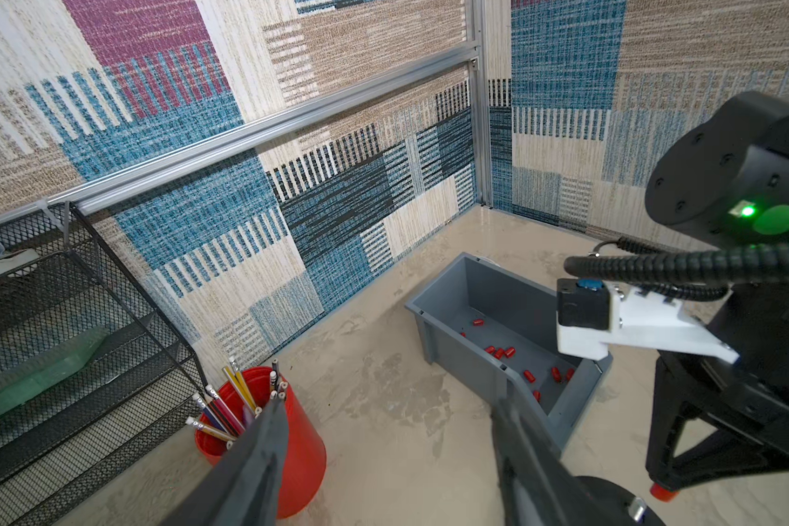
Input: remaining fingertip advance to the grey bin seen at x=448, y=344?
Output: 28.6 cm
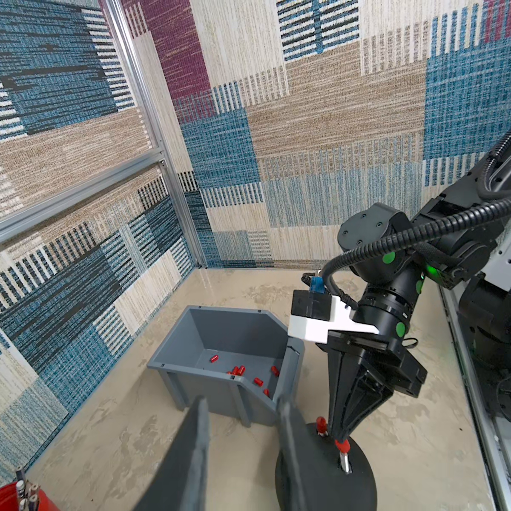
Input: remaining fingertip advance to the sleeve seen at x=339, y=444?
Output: 12.6 cm
